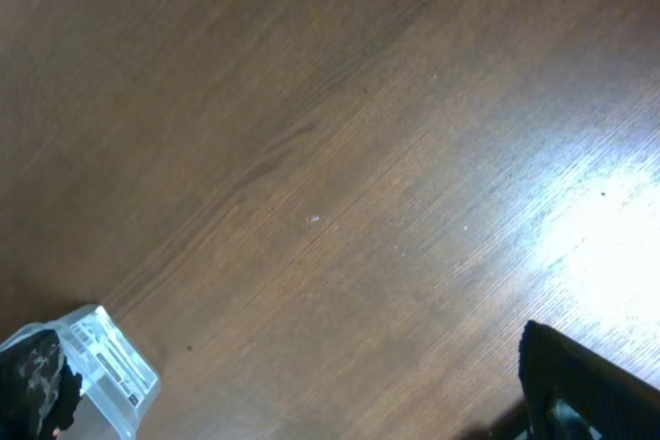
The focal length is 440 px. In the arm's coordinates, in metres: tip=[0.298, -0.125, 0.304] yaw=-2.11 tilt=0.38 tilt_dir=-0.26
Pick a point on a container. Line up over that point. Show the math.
Container: at (120, 390)
Spot straight below the gripper: (313, 211)
Error right in the image: about -0.156 m
Error up in the image: about -0.146 m
Image right, in the arm's axes = (cos(yaw), sin(yaw)) = (cos(-2.11), sin(-2.11)) = (-0.513, -0.858)
Image up, in the arm's axes = (-sin(yaw), cos(yaw)) = (0.858, -0.513)
Move = error right * image right + error up * image up = -0.156 * (-0.513, -0.858) + (-0.146) * (0.858, -0.513) = (-0.045, 0.209) m
New position = tip + move = (0.298, -0.125) + (-0.045, 0.209) = (0.253, 0.084) m
Length of the move = sqrt((-0.045)^2 + 0.209^2) = 0.214 m
Lined up before moving (within 0.02 m)? 0.214 >= 0.02, so no
